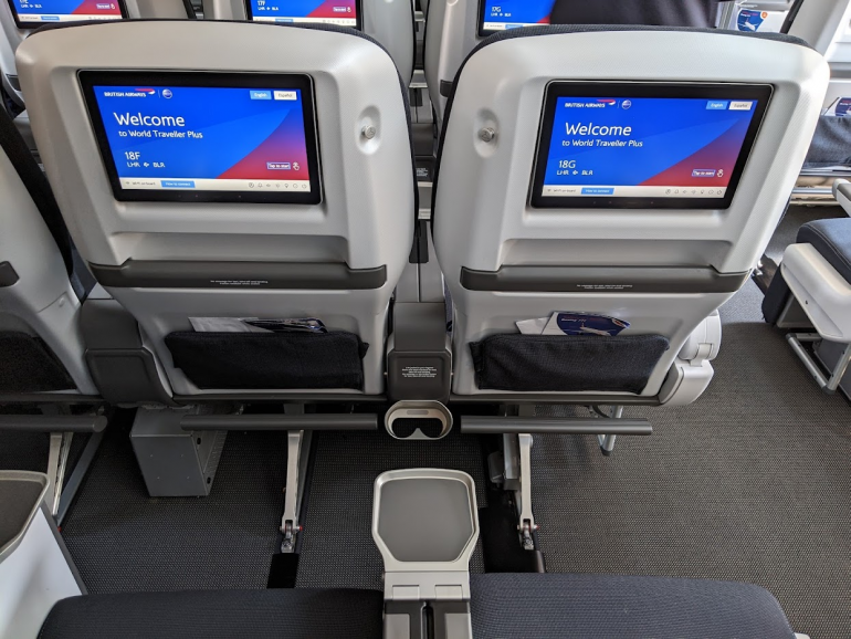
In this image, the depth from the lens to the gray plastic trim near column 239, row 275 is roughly 117 cm.
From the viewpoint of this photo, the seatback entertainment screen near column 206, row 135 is 103 cm away.
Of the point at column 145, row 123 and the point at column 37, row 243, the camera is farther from the point at column 37, row 243.
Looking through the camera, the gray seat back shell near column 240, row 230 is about 111 cm away.
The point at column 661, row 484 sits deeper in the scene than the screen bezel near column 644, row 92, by 74 cm.
